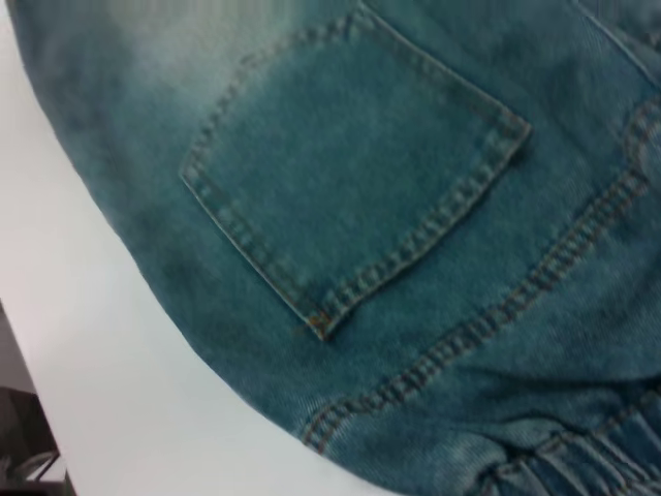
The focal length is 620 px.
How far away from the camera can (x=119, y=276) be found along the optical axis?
279 millimetres

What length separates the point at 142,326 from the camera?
10.49 inches

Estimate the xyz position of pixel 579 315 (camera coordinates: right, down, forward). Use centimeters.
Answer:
(8.1, 2.2, 21.0)

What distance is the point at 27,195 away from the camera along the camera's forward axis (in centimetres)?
31.6

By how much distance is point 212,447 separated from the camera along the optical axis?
0.778ft

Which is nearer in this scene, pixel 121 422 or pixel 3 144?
pixel 121 422

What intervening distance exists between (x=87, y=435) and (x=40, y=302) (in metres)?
0.07

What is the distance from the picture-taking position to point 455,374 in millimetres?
216

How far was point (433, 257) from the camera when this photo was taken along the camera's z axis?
235mm

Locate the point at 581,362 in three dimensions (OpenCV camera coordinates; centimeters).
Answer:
(8.0, 3.7, 20.7)

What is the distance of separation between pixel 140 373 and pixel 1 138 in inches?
6.61

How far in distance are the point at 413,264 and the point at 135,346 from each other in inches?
4.80

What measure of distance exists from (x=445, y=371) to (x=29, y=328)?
0.622ft

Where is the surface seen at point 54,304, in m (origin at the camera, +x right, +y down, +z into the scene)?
(-0.128, 0.025, 0.286)

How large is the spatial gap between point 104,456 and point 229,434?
2.17 inches

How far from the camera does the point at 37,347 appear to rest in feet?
0.92

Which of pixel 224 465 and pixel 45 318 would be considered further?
pixel 45 318

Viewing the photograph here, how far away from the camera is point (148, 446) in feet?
0.81

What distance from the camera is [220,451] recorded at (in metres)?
0.23

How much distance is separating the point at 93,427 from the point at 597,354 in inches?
7.67
